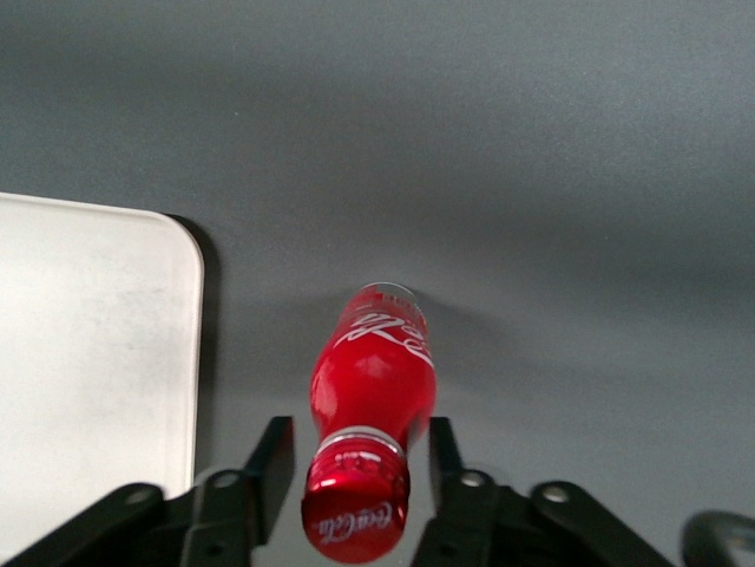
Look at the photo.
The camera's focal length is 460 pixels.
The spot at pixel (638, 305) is 0.0cm above the table.
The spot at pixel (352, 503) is 18.6cm above the table.
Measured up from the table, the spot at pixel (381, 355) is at 12.9cm.
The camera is 28.2cm above the table.
